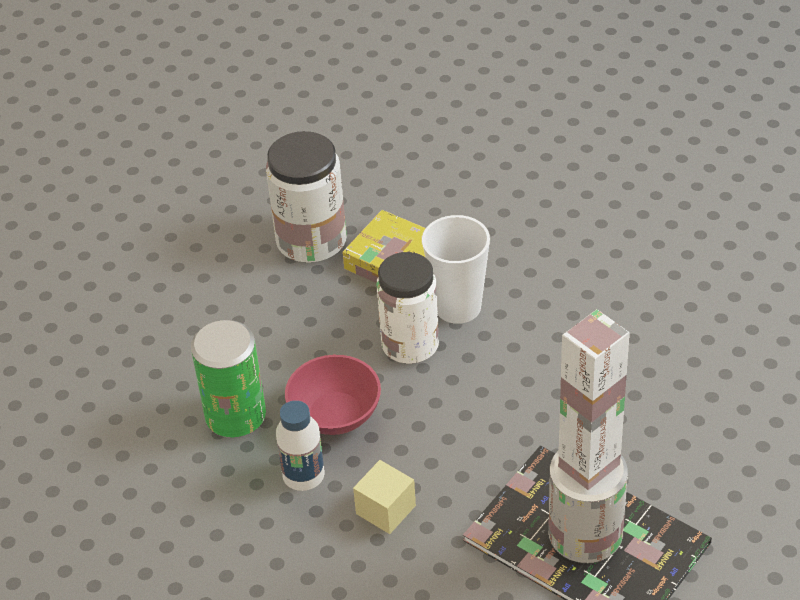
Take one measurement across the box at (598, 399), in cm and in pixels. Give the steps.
Real span ≈ 6.0 cm
Opposite edges: (560, 397), (624, 401)
Apparent span = √((624 - 560)² + (401 - 397)²) = 64 px
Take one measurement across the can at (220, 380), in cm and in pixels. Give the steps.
Real span ≈ 6.5 cm
Opposite edges: (198, 385), (259, 372)
Apparent span = √((259 - 198)² + (385 - 372)²) = 62 px
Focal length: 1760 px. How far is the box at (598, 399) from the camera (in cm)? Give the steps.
Depth = focal length · real span / apparent span = 1760 · 6.0 / 64 = 165.0 cm
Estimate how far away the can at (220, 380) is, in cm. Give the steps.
Depth = focal length · real span / apparent span = 1760 · 6.5 / 62 = 184.5 cm
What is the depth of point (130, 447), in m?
1.879
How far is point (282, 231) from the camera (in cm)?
202.6
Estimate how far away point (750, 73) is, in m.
2.249
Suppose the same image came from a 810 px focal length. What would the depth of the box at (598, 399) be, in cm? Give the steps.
Depth = focal length · real span / apparent span = 810 · 6.0 / 64 = 75.9 cm
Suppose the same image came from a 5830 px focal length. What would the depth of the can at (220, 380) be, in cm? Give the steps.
Depth = focal length · real span / apparent span = 5830 · 6.5 / 62 = 611.2 cm
